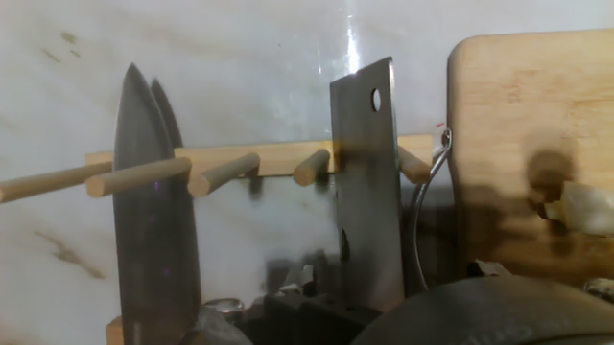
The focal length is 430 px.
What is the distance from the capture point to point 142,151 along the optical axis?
9.75 inches

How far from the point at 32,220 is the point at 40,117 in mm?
71

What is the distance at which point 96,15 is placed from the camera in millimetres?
278

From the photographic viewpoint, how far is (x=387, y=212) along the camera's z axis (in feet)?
0.625

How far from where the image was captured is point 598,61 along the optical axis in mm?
238

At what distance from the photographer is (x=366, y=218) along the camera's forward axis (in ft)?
0.709

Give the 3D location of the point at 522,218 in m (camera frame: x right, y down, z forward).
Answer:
(0.120, 0.025, 0.251)

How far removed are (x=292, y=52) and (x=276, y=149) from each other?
63 mm

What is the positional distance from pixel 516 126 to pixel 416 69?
6.6 cm

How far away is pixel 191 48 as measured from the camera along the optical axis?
0.275 metres

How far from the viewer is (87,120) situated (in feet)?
0.937

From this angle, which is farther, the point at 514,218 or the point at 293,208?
the point at 293,208

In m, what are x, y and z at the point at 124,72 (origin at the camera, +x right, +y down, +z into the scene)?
(-0.122, -0.066, 0.280)

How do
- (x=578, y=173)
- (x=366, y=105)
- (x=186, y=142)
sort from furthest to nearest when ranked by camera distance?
(x=186, y=142)
(x=578, y=173)
(x=366, y=105)

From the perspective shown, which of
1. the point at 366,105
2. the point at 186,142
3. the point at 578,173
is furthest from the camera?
the point at 186,142

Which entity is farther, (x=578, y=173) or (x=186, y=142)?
(x=186, y=142)

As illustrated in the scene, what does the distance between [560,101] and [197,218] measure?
22.9 cm

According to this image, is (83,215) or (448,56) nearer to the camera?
(448,56)

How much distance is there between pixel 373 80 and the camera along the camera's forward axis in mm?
189

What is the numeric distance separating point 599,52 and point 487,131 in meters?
0.072

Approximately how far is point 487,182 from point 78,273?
272mm

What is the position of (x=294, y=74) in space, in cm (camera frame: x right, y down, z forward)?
(-1.2, -6.3, 27.2)

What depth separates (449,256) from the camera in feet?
0.899
